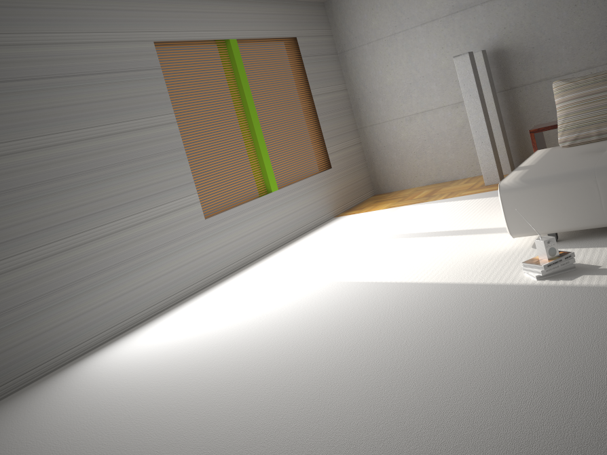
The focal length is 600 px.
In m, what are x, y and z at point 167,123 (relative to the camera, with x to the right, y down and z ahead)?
(-1.40, -1.07, 6.09)

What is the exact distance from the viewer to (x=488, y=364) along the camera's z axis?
2915 millimetres

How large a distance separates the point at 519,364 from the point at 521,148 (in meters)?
6.00

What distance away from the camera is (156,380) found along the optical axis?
156 inches

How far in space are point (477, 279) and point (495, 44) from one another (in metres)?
4.96

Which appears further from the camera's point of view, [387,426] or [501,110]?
[501,110]

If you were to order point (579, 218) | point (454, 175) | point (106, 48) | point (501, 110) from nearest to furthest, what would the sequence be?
point (579, 218) → point (106, 48) → point (501, 110) → point (454, 175)

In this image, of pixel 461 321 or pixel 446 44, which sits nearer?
pixel 461 321

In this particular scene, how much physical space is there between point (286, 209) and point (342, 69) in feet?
9.67

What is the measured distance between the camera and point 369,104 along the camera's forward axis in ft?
30.2

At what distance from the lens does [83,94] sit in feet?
17.3

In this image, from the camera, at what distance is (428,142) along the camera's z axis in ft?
29.2

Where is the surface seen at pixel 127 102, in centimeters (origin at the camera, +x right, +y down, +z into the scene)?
(-170, -121, 570)

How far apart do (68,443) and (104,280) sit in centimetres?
208

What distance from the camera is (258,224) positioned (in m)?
7.09

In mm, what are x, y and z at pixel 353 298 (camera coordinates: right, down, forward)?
(371, 522, 4529)

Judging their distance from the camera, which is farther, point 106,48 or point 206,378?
point 106,48

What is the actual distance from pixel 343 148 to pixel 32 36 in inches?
196

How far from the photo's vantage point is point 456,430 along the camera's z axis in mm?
2448

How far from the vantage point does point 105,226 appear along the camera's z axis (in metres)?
5.33

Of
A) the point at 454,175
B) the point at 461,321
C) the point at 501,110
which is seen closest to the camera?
the point at 461,321

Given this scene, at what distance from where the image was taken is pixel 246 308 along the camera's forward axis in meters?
5.06

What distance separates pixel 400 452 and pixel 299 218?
550 cm
